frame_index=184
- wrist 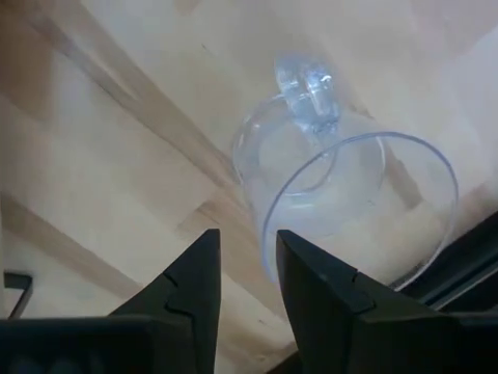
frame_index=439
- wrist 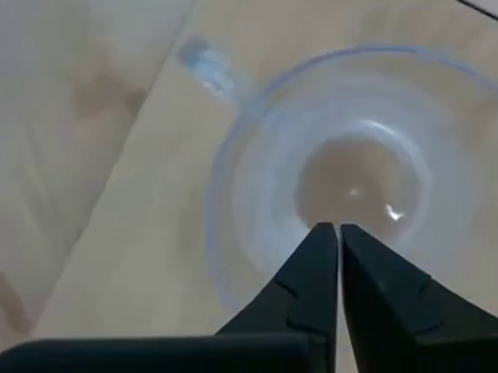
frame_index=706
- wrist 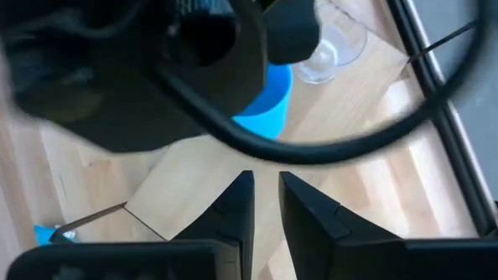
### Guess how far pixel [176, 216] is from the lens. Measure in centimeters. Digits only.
35.9

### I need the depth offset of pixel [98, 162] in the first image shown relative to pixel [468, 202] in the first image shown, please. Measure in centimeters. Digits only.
-6.2

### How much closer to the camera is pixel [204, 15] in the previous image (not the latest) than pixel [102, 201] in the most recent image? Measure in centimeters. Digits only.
22.8

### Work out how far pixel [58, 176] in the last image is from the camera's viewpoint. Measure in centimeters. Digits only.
40.4

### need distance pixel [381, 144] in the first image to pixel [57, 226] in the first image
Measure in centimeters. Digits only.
19.1

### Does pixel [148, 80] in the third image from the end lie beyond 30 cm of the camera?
no

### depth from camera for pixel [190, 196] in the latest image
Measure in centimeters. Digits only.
36.2

